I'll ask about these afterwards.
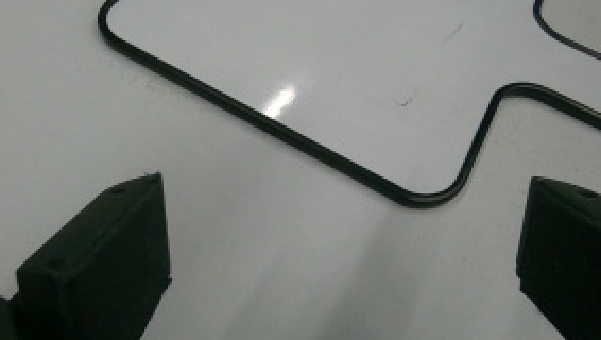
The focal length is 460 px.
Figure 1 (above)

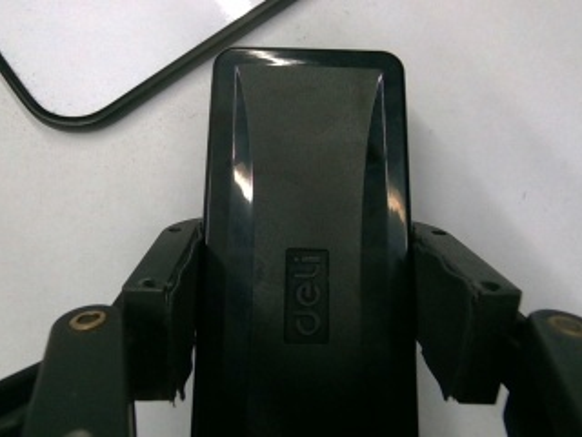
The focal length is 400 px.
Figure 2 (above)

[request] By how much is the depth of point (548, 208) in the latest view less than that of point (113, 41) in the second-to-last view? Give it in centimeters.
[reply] 5.7 centimetres.
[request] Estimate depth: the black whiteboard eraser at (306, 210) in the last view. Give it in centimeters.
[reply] 7.9 centimetres.
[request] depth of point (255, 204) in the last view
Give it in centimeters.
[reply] 7.9 centimetres.
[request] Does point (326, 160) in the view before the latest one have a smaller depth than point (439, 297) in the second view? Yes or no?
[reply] No.
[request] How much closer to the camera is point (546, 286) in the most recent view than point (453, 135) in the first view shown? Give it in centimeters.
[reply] 5.6 centimetres.
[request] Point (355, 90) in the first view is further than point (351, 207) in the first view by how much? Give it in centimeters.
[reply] 2.4 centimetres.
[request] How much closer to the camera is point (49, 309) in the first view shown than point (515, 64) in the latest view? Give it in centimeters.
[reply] 7.1 centimetres.
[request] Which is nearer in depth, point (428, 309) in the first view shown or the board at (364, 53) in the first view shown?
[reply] Point (428, 309) in the first view shown.
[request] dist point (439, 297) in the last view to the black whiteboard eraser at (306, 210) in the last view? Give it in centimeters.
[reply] 2.9 centimetres.
